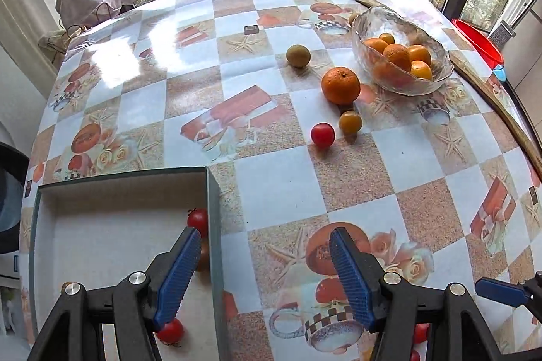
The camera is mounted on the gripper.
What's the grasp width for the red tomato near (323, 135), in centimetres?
Around 2.1 centimetres across.
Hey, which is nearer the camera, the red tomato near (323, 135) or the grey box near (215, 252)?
The grey box is closer to the camera.
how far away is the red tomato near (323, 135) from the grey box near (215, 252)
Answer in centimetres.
12.8 centimetres or so.
